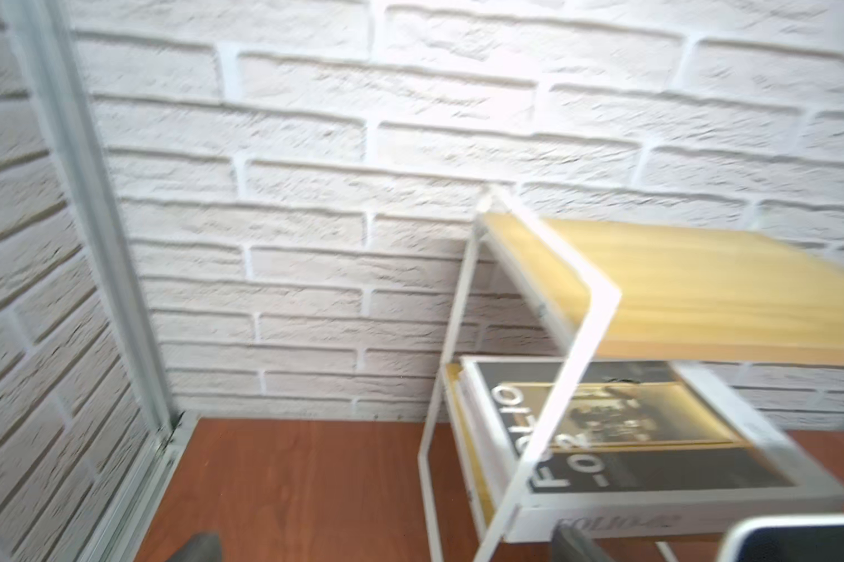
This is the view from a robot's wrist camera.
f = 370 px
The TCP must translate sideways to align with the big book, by 22.0 centimeters to the right.
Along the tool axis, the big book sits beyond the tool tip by 15.8 centimeters.
